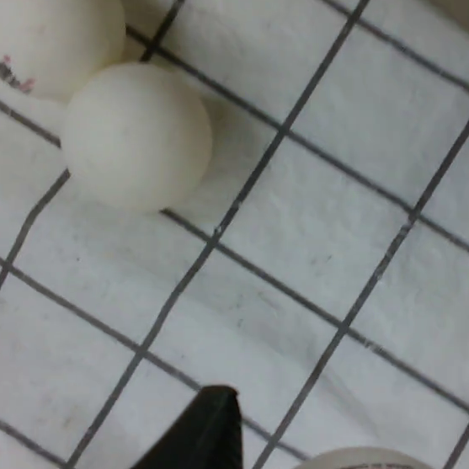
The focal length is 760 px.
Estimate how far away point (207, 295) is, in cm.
23.0
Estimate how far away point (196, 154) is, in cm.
20.9
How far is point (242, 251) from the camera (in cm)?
23.1
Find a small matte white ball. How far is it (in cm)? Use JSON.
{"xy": [137, 140], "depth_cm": 20.0}
